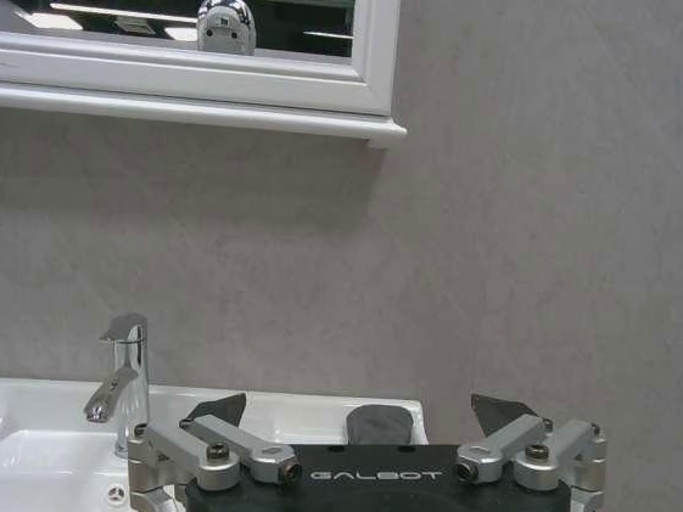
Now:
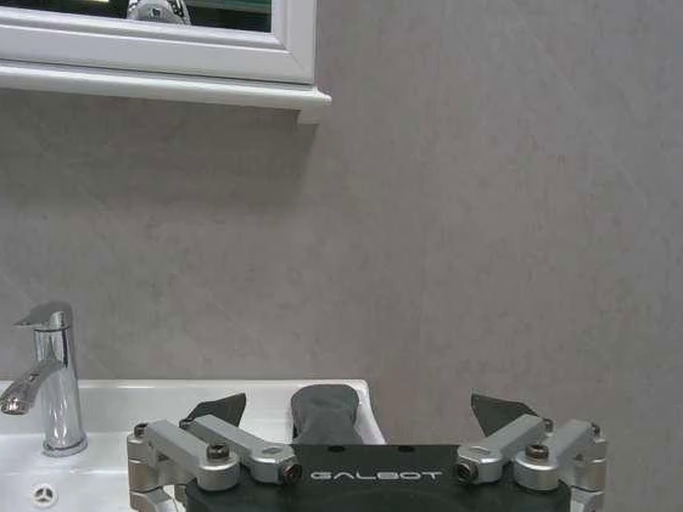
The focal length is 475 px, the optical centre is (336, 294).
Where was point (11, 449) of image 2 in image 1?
[87, 447]
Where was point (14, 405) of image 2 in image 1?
[97, 414]
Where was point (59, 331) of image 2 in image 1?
[135, 343]
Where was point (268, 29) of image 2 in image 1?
[346, 61]
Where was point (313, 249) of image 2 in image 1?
[375, 271]
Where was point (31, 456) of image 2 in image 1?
[104, 456]
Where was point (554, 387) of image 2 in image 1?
[611, 419]
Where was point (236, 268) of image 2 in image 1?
[300, 286]
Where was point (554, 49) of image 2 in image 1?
[634, 75]
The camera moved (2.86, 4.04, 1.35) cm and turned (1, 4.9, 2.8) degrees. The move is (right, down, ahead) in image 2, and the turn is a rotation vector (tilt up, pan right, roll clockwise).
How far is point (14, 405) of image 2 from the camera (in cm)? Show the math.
Match in image 1: (97, 414)
Lens distortion: small
With the camera's turn undone = (97, 414) rotated by (-1, -4.9, -2.8) degrees = (49, 442)
Disparity in y = 442 − 405 = 37 px
Pixels from centre = 442 − 294 = 148 px
Depth = (focal length × move down − pixels from centre × move ahead) ÷ disparity = (475 × 4.04 − 148 × 1.35) ÷ 37 = (1919 − 199.8) ÷ 37 = 1719.2 ÷ 37 = 46.5 cm
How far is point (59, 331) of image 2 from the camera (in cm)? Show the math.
Match in image 1: (135, 343)
Lens distortion: small
With the camera's turn undone = (135, 343) rotated by (-1, -4.9, -2.8) degrees = (88, 365)
Disparity in y = 365 − 331 = 34 px
Pixels from centre = 365 − 294 = 71 px
Depth = (focal length × move down − pixels from centre × move ahead) ÷ disparity = (475 × 4.04 − 71 × 1.35) ÷ 34 = (1919 − 95.85) ÷ 34 = 1823.15 ÷ 34 = 53.6 cm
